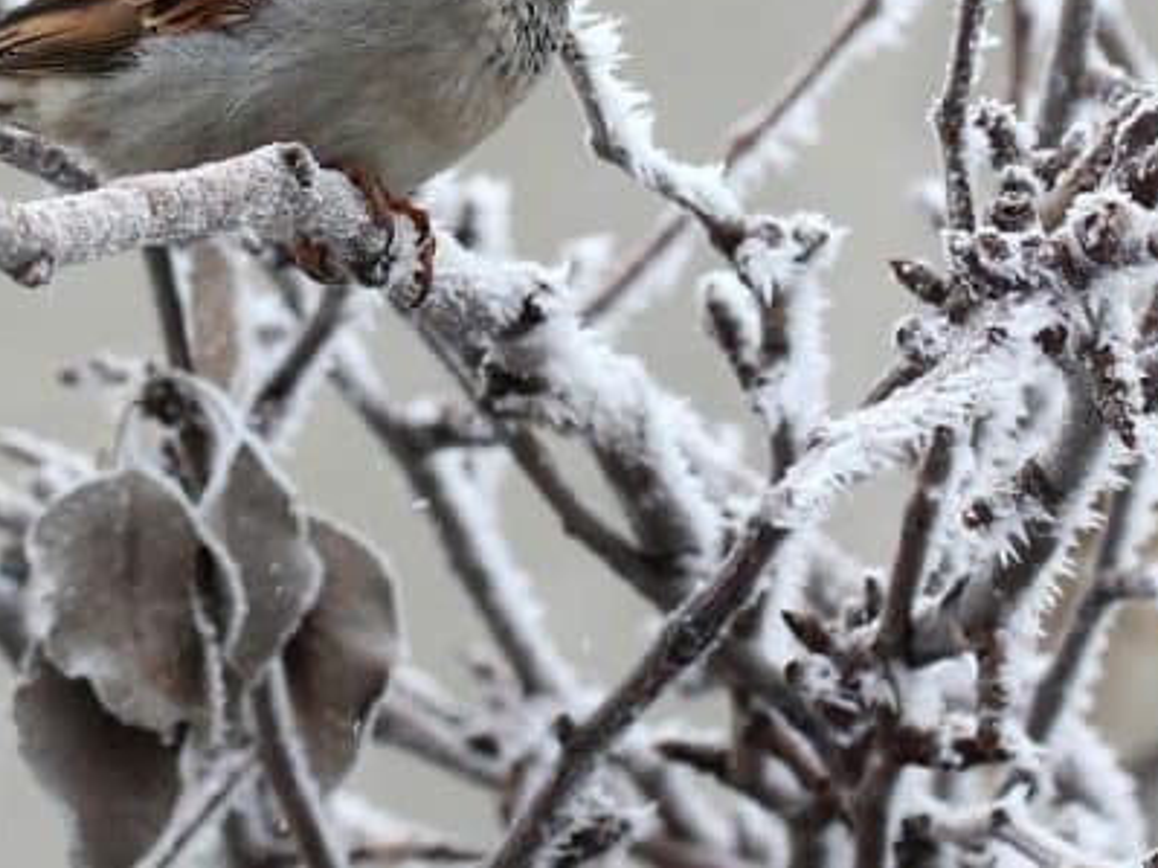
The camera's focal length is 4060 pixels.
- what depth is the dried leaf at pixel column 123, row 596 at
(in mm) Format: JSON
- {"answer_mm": 545}
